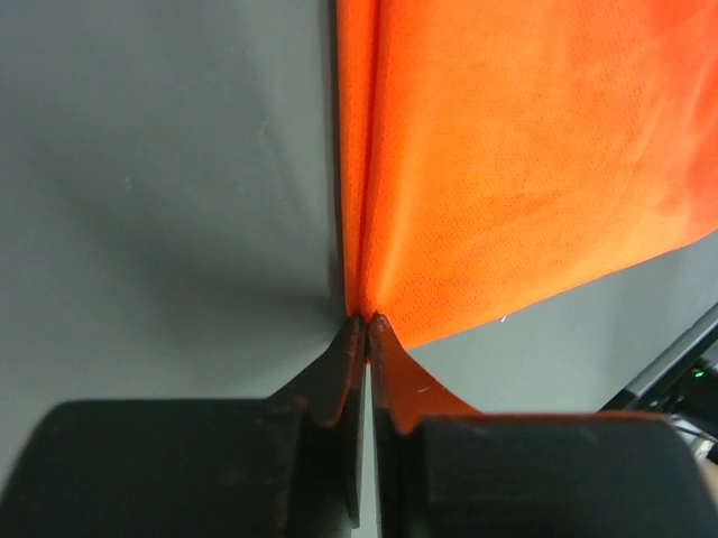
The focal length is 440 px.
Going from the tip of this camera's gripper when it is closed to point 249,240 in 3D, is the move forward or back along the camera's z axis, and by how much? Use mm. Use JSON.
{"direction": "back", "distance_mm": 32}

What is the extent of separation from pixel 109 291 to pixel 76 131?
3.7 centimetres

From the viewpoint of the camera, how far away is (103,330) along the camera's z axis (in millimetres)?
106

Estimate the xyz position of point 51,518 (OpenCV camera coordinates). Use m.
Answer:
(-0.021, 0.017, 0.030)

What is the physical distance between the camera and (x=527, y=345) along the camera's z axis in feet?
0.780

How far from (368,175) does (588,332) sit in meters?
0.218

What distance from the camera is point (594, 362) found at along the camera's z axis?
308 millimetres

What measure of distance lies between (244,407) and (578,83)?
163 mm

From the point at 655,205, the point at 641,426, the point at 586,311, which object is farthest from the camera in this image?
the point at 586,311

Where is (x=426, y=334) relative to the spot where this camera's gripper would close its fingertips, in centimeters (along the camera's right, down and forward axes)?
(2.2, 0.5, 1.3)

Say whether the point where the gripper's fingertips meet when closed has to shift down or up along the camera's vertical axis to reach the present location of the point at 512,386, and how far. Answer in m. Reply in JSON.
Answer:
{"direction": "down", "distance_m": 0.047}

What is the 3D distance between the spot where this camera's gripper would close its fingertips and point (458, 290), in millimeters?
37

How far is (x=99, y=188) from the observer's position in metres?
0.092

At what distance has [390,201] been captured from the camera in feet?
0.421

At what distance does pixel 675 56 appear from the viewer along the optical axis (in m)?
0.173

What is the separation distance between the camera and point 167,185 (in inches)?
3.90

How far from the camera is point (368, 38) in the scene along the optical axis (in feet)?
0.354

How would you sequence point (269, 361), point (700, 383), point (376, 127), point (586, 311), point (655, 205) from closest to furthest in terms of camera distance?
1. point (376, 127)
2. point (269, 361)
3. point (655, 205)
4. point (586, 311)
5. point (700, 383)

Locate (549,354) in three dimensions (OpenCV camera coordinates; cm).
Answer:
(10.9, 5.0, 25.8)

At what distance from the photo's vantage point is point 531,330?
23.1 cm

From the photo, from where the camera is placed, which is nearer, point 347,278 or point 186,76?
point 186,76

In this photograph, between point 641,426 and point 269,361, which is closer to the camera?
point 641,426

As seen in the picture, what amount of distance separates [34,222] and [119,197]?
0.054ft

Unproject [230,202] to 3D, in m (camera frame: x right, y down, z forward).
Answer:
(-0.033, -0.017, 0.109)

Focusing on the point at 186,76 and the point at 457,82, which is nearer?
the point at 186,76

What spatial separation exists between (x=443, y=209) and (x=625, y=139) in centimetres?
9.2

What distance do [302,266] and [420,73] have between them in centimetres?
6.3
